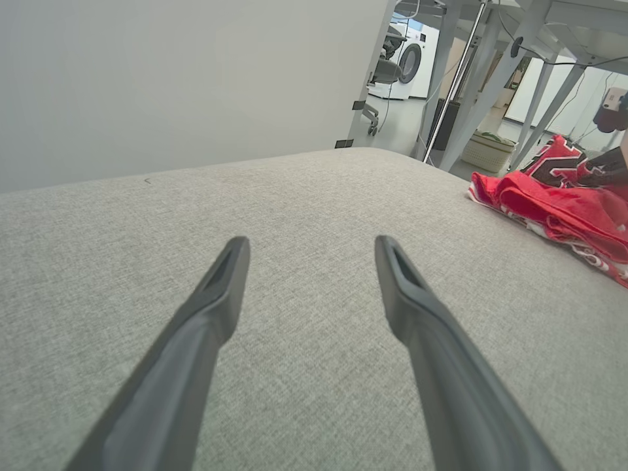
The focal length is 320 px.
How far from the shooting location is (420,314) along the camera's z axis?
0.254 feet

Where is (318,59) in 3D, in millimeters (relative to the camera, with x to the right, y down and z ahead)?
(10, -333, 591)

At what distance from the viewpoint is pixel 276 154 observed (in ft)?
2.142

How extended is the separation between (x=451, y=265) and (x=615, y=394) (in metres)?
0.115

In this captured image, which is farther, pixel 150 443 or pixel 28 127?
pixel 28 127

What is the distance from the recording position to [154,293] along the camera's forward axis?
0.153 m

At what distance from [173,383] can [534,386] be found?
0.185 m

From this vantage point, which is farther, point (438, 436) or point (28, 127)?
point (28, 127)

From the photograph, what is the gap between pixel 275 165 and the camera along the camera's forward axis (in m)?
0.369

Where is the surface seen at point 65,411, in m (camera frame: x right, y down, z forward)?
(-0.083, 0.059, 0.102)

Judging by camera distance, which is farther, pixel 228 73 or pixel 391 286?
pixel 228 73

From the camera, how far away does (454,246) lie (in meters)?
0.277

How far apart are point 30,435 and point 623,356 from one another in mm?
319

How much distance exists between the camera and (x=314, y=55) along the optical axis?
58.0 centimetres

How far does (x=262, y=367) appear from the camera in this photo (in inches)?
5.30

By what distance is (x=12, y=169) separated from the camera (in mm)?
371

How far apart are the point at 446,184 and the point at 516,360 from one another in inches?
11.73

